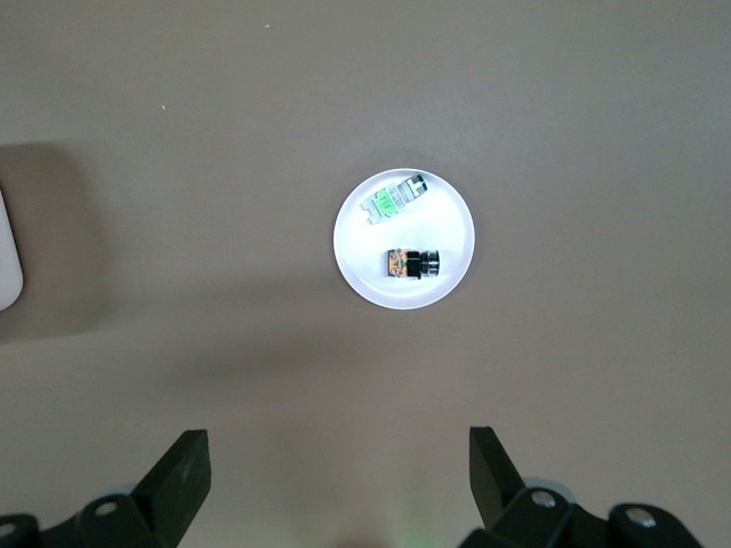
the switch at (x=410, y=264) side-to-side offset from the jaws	6.9 centimeters to the right
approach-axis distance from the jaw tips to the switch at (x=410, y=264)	41.1 centimeters
